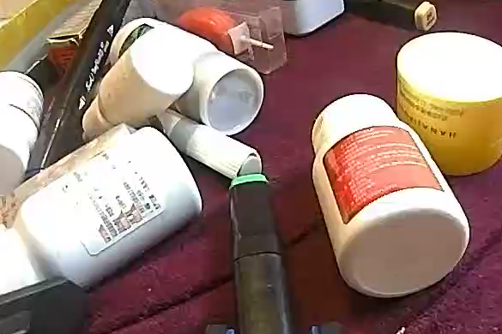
Is the red-labelled bottle too wide to grasp if the fingers open to 2 in?
=> No.
quick one: in the image, would the red-labelled bottle go down or up to get to the yellow jar?
=> Up.
State which way the red-labelled bottle must move sideways for it to be horizontally centred in the photo.
=> Left.
